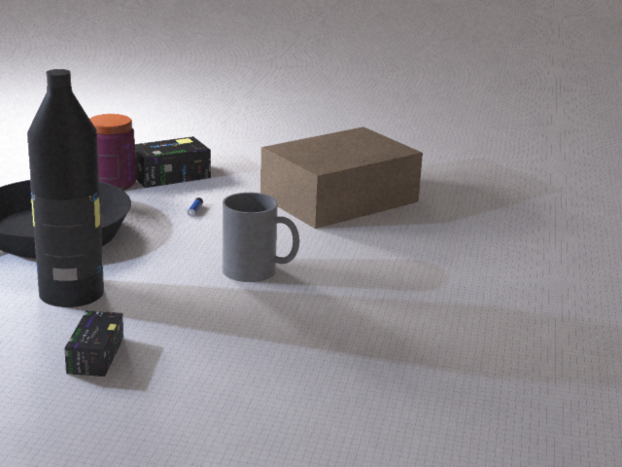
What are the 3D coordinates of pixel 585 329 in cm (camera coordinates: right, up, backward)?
(36.9, -12.9, -139.3)

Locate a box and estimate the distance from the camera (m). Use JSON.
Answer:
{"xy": [340, 175], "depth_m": 1.653}

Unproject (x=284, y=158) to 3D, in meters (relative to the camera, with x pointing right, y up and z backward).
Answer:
(-0.044, 0.123, -1.694)

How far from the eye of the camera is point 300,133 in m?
2.09

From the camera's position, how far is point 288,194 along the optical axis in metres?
1.70

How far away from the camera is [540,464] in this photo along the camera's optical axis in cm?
111.3

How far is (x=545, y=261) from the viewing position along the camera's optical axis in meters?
1.58

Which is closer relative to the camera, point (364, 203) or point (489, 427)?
point (489, 427)

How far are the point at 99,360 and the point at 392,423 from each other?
35.2 centimetres

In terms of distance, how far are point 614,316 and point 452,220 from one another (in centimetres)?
36.8

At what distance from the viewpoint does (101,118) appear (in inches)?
69.33

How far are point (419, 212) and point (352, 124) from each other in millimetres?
476

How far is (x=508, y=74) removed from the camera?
8.467 ft

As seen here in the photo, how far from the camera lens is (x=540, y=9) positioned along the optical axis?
3334 millimetres

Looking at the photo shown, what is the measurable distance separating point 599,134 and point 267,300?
103.3cm

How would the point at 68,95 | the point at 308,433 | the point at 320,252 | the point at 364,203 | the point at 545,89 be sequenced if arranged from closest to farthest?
the point at 308,433 → the point at 68,95 → the point at 320,252 → the point at 364,203 → the point at 545,89

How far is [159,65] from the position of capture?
8.281ft

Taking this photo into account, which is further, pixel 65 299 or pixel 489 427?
pixel 65 299
